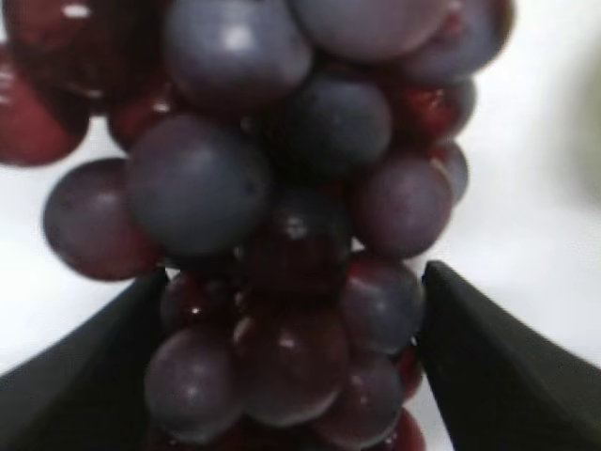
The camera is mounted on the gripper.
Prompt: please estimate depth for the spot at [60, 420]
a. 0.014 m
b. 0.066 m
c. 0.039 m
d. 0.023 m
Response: b. 0.066 m

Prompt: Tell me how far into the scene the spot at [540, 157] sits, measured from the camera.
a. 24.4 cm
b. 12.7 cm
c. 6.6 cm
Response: b. 12.7 cm

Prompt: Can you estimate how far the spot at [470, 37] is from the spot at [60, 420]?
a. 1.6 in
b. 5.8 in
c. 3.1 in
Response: c. 3.1 in

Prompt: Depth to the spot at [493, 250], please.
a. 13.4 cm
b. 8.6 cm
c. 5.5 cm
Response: a. 13.4 cm

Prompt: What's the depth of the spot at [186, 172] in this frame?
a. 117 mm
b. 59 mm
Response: b. 59 mm

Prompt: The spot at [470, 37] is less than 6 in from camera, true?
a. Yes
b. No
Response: a. Yes

